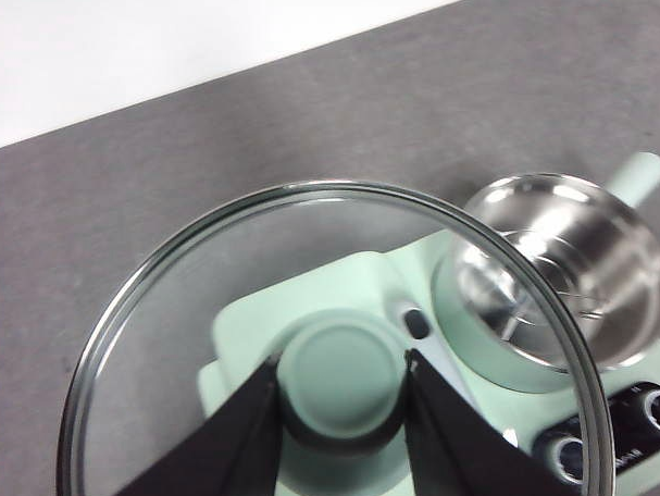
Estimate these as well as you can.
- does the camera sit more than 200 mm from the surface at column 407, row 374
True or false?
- false
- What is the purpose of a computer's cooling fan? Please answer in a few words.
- To prevent the components from overheating
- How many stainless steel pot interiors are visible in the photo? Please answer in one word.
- One
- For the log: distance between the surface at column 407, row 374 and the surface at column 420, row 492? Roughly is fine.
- 24 mm
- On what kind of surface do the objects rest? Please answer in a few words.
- A dark grey, flat surface
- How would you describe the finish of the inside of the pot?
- The inside of the pot has a shiny, reflective metallic finish.
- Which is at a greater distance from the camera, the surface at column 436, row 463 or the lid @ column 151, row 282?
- the lid @ column 151, row 282
